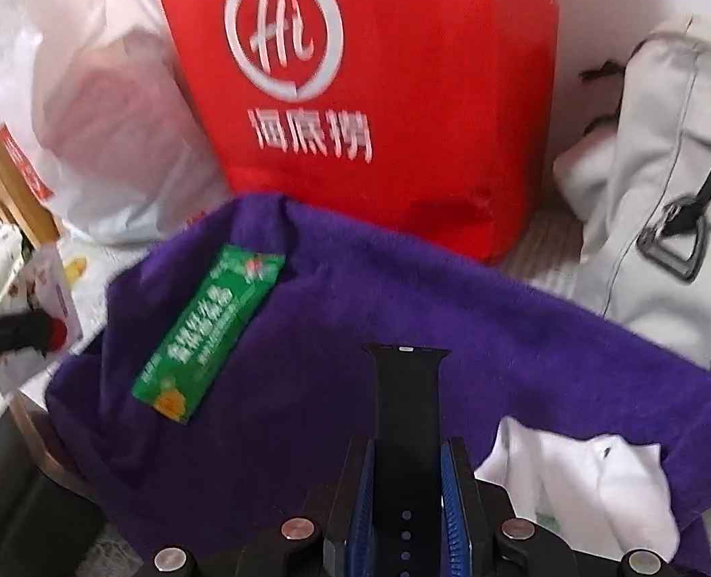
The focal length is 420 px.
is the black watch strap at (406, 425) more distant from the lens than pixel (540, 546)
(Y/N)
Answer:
Y
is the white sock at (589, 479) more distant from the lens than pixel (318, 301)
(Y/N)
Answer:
N
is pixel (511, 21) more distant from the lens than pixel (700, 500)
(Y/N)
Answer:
Y
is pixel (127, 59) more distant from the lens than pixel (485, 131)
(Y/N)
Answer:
Y
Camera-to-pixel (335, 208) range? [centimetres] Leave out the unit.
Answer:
26.6
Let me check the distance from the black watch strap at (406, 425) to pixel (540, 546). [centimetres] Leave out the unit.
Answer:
6.1
